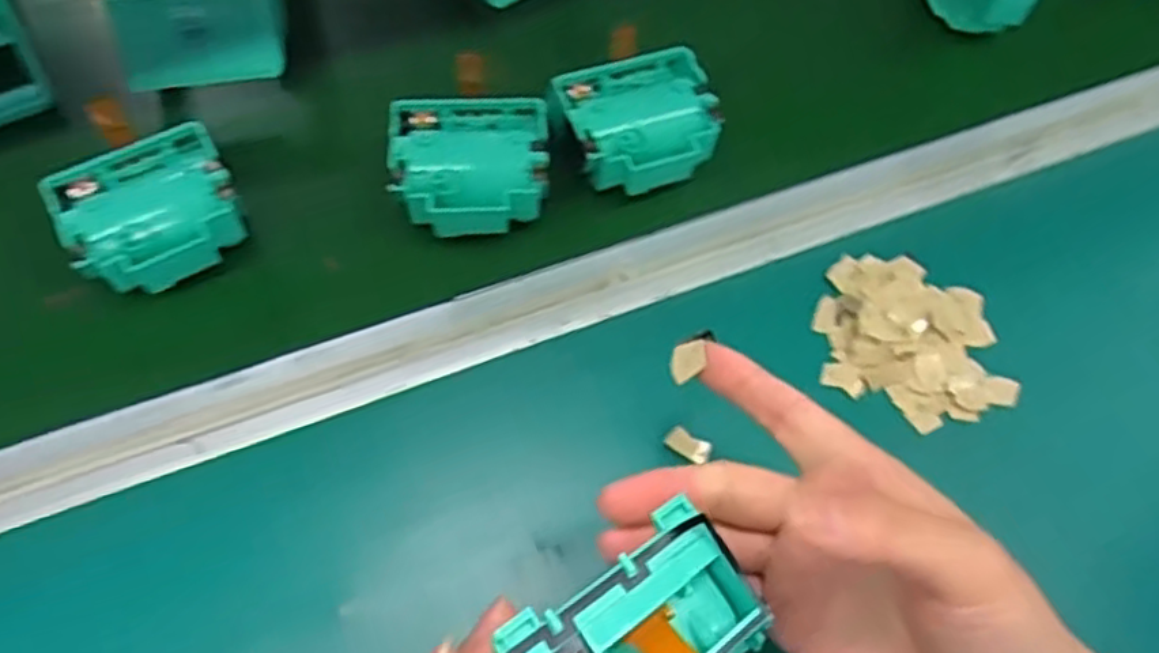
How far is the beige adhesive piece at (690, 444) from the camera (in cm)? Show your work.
Endpoints: (666, 434), (709, 459)
True span ≈ 2.3 cm
Span in pixels = √((709 − 666)² + (459 − 434)²) = 50 px
Focal length ≈ 870 px
Distance from the camera = focal length × true span / span in pixels = 870 × 2.3 / 50 = 40.0 cm
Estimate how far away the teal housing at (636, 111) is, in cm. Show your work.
Endpoints: (578, 142), (717, 97)
True span ≈ 7.4 cm
Span in pixels = √((717 − 578)² + (142 − 97)²) = 146 px
Distance from the camera = focal length × true span / span in pixels = 870 × 7.4 / 146 = 44.1 cm
